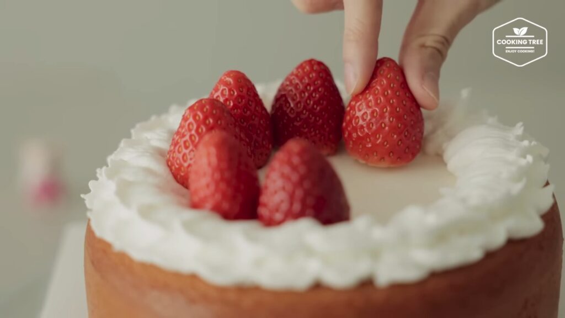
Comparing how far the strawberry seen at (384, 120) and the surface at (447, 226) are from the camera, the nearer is the surface at (447, 226).
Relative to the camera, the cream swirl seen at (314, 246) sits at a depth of 0.346m.
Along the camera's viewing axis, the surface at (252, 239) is 0.350m out.
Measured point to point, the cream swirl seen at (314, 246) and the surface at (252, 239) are 0.019m apart.
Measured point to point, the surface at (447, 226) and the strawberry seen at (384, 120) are 0.069m apart.
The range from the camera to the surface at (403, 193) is 0.402m.
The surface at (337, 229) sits 0.349m from the camera.
